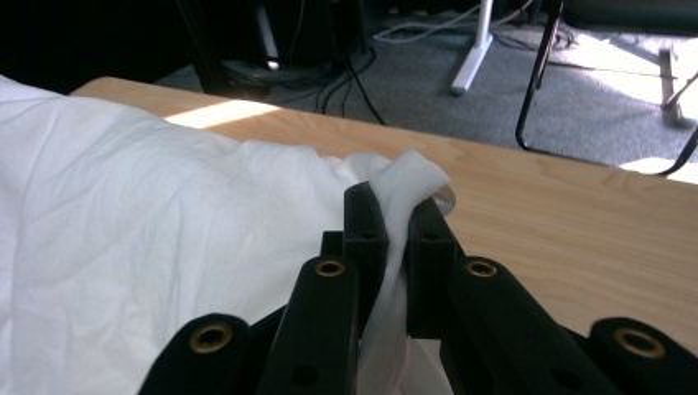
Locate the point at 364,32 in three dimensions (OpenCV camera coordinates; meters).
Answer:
(0.076, -0.779, 1.683)

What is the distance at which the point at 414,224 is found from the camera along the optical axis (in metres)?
0.086

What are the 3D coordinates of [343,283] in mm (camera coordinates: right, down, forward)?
(-1, 16, 67)

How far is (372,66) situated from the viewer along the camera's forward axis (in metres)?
1.703

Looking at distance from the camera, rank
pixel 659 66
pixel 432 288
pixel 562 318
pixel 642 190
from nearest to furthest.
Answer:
1. pixel 432 288
2. pixel 562 318
3. pixel 642 190
4. pixel 659 66

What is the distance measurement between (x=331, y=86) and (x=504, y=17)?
3.082 feet

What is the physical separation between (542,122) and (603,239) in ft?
3.834

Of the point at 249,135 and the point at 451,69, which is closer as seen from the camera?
the point at 249,135

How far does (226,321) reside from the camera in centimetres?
6.0

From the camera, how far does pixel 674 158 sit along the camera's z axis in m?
1.088

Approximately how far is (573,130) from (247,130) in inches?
48.01

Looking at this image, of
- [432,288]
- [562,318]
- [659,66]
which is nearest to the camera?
[432,288]

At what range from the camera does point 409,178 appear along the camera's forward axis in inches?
4.08

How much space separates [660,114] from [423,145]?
1.344 meters

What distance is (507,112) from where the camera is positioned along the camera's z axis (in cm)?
133.2

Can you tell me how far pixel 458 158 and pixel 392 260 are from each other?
0.276 m

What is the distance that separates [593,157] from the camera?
113.8cm

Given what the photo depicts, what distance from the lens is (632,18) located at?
0.864 m

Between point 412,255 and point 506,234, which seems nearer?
point 412,255

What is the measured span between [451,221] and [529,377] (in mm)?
251

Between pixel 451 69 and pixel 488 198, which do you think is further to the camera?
pixel 451 69

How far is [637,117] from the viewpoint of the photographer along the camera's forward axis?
1.231m

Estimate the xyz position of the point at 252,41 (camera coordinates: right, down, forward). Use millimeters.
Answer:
(-409, -664, 1524)
